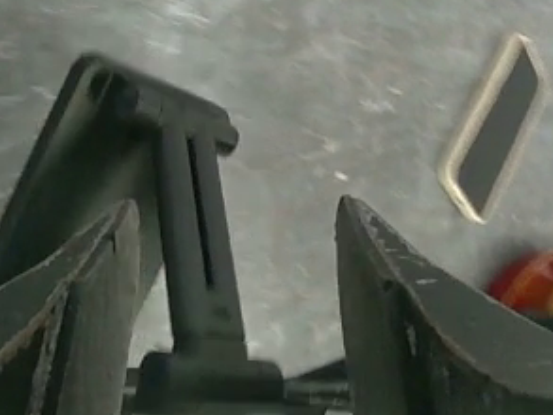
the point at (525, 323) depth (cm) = 9.0
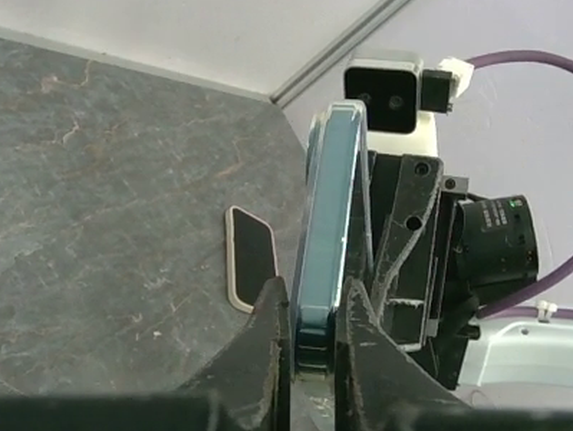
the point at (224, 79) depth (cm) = 92.9
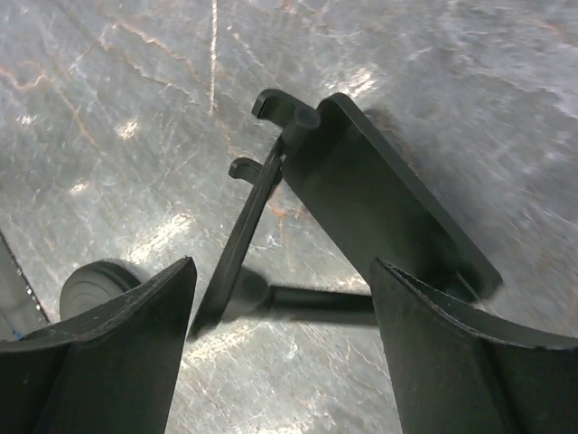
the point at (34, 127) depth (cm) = 31.0
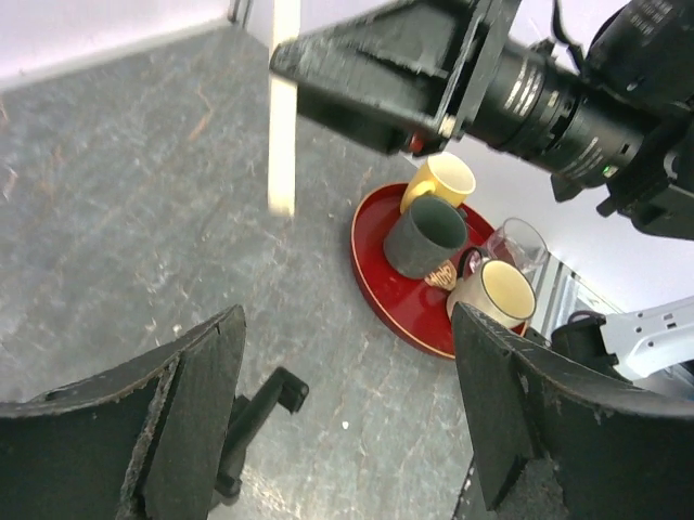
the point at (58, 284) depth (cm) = 40.7
